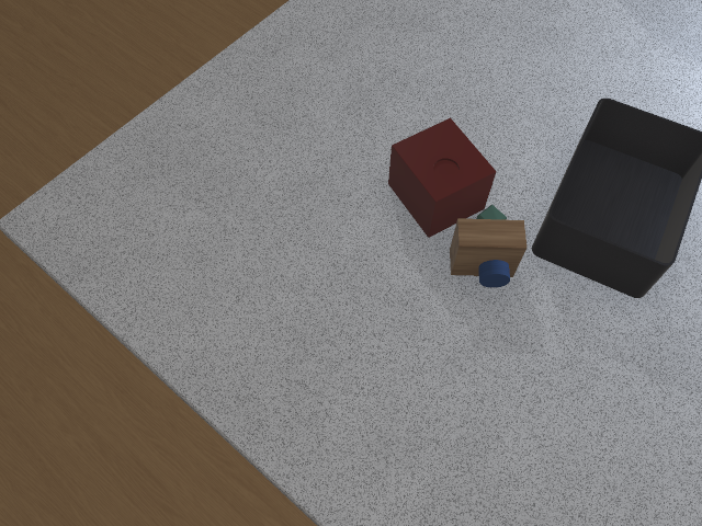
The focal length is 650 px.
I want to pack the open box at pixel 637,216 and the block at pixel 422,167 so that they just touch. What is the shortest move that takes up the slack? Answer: 6.6 centimetres
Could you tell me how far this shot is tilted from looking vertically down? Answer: 29°
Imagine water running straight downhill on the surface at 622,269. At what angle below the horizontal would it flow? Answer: 90°
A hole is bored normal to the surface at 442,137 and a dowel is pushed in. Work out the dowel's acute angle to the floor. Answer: 90°
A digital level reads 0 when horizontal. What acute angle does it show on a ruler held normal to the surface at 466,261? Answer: 0°
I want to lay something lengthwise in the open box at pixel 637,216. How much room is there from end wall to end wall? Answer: 18.2 centimetres
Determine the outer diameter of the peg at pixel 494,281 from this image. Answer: 3.2 centimetres
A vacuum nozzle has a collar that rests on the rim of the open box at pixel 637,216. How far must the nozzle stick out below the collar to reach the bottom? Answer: 7.1 centimetres
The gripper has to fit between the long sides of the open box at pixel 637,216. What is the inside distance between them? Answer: 12.4 centimetres
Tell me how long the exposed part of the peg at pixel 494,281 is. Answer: 1.7 centimetres
